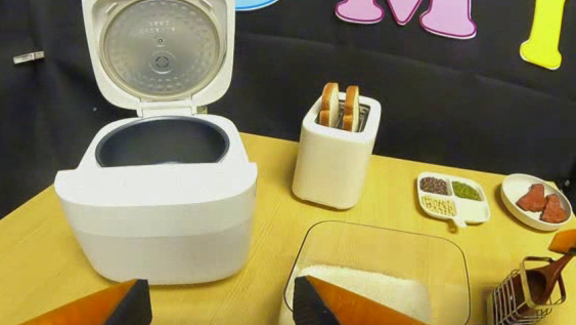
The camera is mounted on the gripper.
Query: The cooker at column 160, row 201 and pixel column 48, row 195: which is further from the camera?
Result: Pixel column 48, row 195
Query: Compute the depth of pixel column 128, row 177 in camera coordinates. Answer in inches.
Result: About 11.8 inches
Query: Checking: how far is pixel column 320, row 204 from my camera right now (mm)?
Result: About 595 millimeters
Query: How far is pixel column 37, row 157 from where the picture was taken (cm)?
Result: About 83.9 centimeters
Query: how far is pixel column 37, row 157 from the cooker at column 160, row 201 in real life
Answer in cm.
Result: About 88.7 centimeters
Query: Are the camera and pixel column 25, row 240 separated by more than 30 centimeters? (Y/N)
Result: Y
